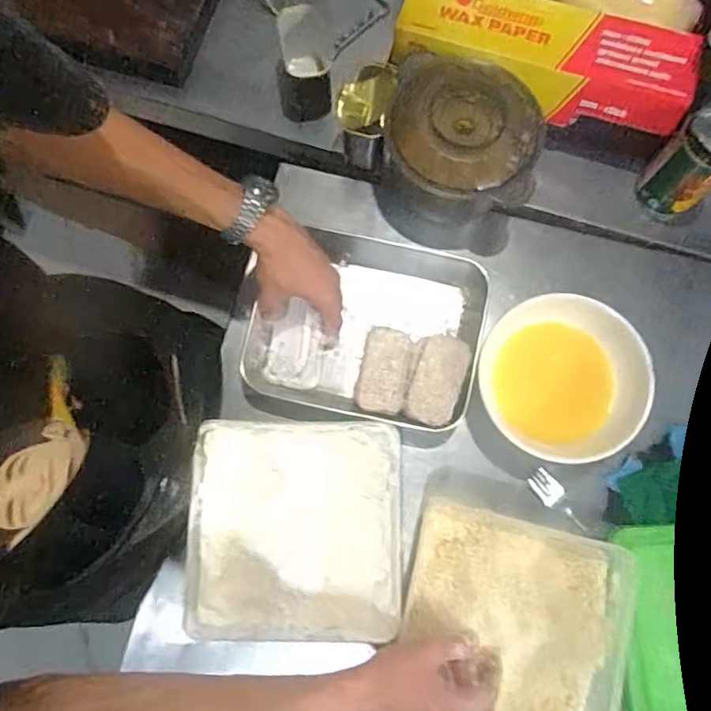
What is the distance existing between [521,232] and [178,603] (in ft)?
1.95

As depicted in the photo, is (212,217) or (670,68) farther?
(670,68)

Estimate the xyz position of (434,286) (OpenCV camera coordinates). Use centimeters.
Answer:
(9.5, -8.3, 66.2)

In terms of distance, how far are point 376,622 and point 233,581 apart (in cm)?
15.1

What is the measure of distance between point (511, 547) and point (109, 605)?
17.16 inches

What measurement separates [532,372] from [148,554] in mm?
474

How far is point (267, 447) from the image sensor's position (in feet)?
1.97

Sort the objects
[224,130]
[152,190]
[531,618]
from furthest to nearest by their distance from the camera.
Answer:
[224,130]
[531,618]
[152,190]

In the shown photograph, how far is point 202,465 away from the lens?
0.58 m

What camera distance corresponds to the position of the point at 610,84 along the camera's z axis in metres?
0.63

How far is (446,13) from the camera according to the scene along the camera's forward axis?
644mm

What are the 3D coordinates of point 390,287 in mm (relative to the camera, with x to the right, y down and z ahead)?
(43, -82, 671)

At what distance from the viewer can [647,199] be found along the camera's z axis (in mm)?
689

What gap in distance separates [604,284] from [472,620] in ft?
1.42

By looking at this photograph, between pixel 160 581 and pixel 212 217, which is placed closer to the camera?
pixel 212 217

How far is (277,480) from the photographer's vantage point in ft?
1.96

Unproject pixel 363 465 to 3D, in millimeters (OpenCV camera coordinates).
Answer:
(9, 119, 593)

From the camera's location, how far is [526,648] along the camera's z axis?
558 millimetres

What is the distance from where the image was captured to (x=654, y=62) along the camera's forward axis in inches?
24.32

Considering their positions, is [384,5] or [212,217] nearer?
[212,217]

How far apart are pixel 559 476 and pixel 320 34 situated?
0.65 m

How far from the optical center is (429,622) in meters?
0.55

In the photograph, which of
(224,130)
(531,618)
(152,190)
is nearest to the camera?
(152,190)
